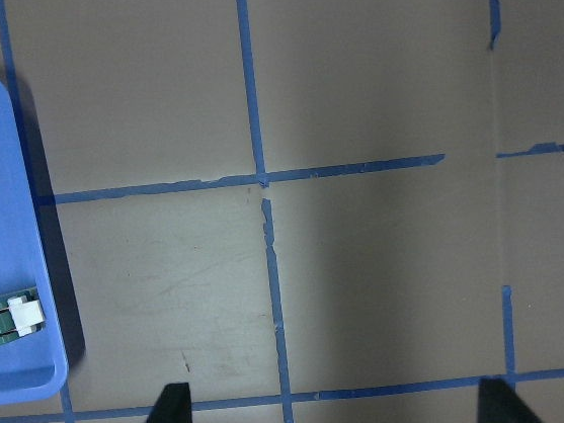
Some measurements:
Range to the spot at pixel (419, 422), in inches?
That's 20 in.
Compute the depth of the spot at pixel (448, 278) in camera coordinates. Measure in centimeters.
48 cm from the camera.
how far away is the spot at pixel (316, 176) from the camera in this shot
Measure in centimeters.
The camera is 48 cm from the spot at pixel (316, 176).
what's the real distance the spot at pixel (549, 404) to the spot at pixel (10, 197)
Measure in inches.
approx 24 in
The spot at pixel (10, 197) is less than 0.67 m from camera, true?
Yes.
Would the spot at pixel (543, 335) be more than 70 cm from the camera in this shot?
No.
